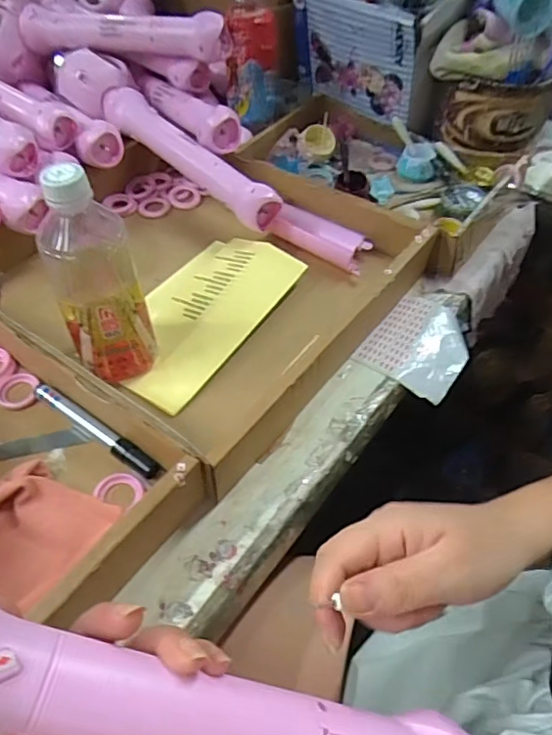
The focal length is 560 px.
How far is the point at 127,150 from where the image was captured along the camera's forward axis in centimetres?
65.7

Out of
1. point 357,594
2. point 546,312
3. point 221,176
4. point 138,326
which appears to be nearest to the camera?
point 357,594

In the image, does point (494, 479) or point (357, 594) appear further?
point (494, 479)

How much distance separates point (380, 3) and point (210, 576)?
622 millimetres

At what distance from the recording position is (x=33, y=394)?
0.47 metres

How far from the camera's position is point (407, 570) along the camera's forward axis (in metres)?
0.26

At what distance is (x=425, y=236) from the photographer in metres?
0.55

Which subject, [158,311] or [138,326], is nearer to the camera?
[138,326]

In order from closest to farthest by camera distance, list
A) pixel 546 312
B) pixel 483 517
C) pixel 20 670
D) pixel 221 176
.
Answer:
1. pixel 20 670
2. pixel 483 517
3. pixel 221 176
4. pixel 546 312

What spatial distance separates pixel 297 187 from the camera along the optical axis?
62.8 centimetres

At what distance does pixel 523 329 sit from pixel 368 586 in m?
0.81

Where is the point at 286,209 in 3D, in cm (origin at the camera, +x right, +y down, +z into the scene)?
(1.1, -17.4, 61.6)

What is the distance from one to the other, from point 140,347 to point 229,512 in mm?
158

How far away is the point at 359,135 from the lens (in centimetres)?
75.8

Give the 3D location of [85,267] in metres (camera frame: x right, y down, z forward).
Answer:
(-0.160, -0.084, 0.464)

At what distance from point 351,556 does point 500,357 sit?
2.587 ft

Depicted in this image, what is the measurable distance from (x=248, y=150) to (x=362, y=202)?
170 millimetres

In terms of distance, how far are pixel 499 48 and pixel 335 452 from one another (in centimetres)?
50.2

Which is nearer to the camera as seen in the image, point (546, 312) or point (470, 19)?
point (470, 19)

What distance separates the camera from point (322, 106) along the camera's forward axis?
2.503 feet

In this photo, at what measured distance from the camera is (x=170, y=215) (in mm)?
655

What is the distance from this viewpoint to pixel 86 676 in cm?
20.9

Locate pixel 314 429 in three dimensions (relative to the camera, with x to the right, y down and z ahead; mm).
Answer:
(32, 52, 471)
